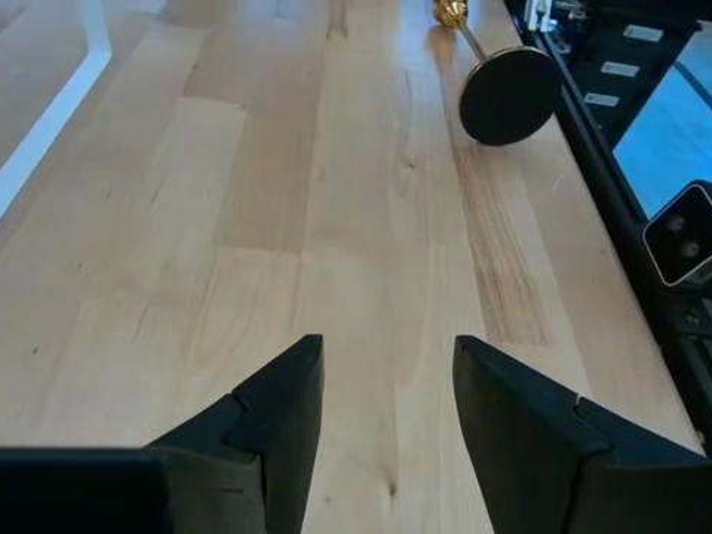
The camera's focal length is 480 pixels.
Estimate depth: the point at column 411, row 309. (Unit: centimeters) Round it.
24 centimeters.
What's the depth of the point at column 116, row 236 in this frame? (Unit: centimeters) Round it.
24 centimeters.
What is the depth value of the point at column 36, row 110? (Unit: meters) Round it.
0.29 meters.
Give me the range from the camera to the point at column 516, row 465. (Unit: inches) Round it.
3 inches.
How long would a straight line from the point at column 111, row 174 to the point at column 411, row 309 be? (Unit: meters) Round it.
0.18 meters.
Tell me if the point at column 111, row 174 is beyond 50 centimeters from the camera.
Nope.
